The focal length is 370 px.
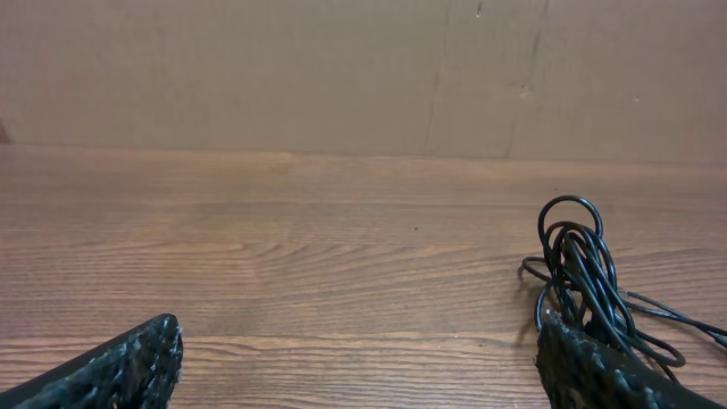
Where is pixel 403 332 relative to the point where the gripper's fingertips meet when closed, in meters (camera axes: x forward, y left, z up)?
(0.209, -0.033, -0.071)

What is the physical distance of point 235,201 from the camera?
46.6 centimetres

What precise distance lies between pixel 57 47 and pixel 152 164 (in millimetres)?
198

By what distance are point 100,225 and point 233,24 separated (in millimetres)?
313

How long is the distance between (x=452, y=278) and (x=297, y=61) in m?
0.38

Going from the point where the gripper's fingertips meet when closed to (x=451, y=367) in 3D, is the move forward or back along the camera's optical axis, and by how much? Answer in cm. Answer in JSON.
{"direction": "forward", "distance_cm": 18.3}

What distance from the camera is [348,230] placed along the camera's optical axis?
42.6 centimetres

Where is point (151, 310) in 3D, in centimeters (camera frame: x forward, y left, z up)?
(30.8, 17.9, -8.8)

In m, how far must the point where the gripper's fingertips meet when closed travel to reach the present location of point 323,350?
0.21

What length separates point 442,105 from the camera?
0.59m

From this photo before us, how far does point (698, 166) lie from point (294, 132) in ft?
2.36

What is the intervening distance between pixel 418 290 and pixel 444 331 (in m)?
0.05

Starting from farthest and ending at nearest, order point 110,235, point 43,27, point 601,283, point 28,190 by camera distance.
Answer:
1. point 43,27
2. point 28,190
3. point 110,235
4. point 601,283

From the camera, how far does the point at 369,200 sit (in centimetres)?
48.5

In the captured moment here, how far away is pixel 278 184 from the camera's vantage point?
0.51m

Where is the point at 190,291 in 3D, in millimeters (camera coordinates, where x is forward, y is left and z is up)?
(330, 156, -77)

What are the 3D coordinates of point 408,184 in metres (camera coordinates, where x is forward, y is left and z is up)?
(0.530, -0.063, 0.030)

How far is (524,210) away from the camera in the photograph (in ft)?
1.60

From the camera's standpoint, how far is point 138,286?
330mm

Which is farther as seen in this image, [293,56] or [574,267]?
[293,56]

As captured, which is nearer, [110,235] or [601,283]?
[601,283]

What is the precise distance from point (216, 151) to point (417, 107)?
0.33 metres

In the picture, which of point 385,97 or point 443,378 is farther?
point 385,97

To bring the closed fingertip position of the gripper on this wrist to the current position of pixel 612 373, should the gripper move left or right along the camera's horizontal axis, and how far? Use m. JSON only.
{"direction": "right", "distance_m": 0.048}

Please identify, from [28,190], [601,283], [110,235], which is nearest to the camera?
[601,283]

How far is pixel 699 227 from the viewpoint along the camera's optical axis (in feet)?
1.56

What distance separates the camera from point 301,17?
20.15 inches
